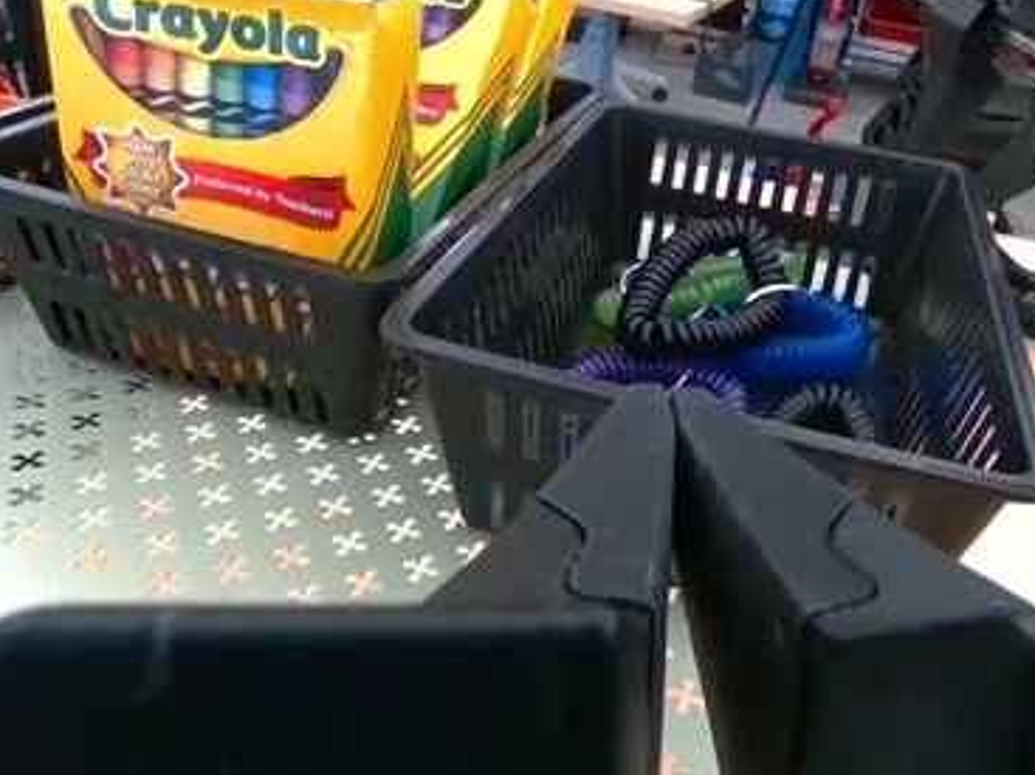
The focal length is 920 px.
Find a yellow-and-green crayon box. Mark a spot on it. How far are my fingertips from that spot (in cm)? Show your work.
Where the fingertips would meet: pixel (673, 437), depth: about 11.0 cm
Yellow-and-green crayon box: pixel (232, 12), depth: about 17.9 cm
Ahead = object depth - fingertip depth = 17.9 - 11.0 = 6.9 cm
Right of the fingertips: about -8.0 cm
Down from the fingertips: about -7.1 cm
Straight-line distance = sqrt(ahead^2 + right^2 + down^2) = sqrt(6.9^2 + (-8.0)^2 + (-7.1)^2) = 12.7 cm
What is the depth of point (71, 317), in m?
0.211
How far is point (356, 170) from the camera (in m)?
0.190
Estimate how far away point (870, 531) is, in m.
0.068
